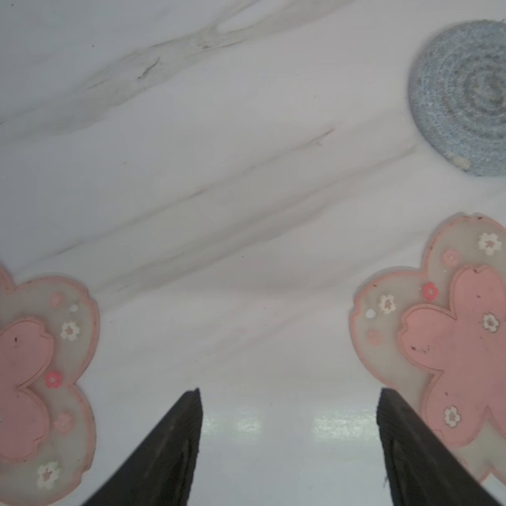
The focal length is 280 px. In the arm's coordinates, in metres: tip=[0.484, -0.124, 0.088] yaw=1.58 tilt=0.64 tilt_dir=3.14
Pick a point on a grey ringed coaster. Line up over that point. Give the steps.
Grey ringed coaster: pixel (490, 98)
Going straight down, the gripper lands at: (291, 360)
Offset right in the image: about 0.137 m
Offset up in the image: about 0.159 m
Image right, in the arm's axes = (cos(yaw), sin(yaw)) = (cos(1.58), sin(1.58)) = (-0.009, 1.000)
Image up, in the arm's axes = (-sin(yaw), cos(yaw)) = (-1.000, -0.009)
Move = offset right * image right + offset up * image up = 0.137 * (-0.009, 1.000) + 0.159 * (-1.000, -0.009) = (-0.160, 0.136) m
New position = tip + move = (0.484, -0.124) + (-0.160, 0.136) = (0.324, 0.012) m
Distance to move = sqrt((-0.160)^2 + 0.136^2) = 0.210 m
Lined up to begin with (within 0.02 m)? 0.210 >= 0.02, so no
